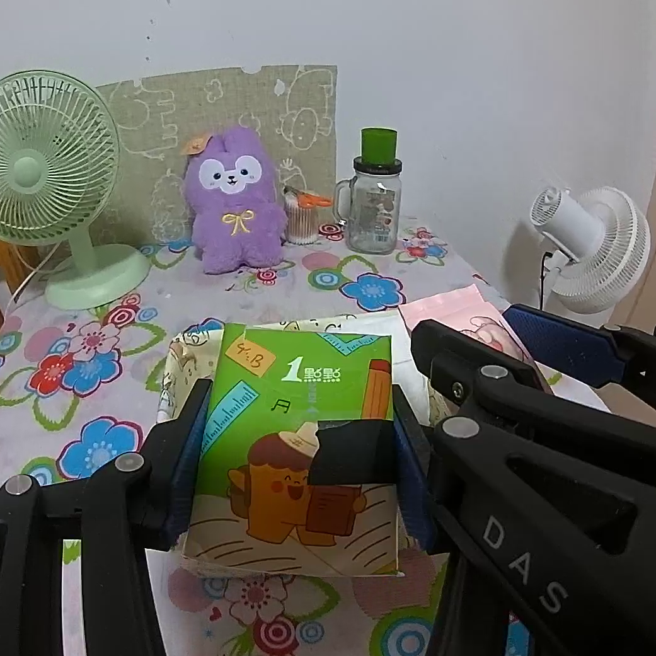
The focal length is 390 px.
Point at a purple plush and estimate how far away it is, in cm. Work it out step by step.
Position in the image: (231, 201)
Edge pixels: (189, 206), (277, 193)
Apparent span = sqrt((277 - 189)^2 + (206 - 193)^2) = 89 px
Real span ≈ 13.3 cm
Depth = focal length * real span / apparent span = 390 * 13.3 / 89 = 58.3 cm
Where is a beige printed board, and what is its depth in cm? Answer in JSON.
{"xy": [227, 107], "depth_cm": 57.6}
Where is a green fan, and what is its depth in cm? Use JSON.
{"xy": [38, 177], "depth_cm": 35.1}
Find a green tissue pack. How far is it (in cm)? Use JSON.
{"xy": [301, 442], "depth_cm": 9.3}
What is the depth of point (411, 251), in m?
0.607
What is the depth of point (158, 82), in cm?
52.8
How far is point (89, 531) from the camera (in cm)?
5.2
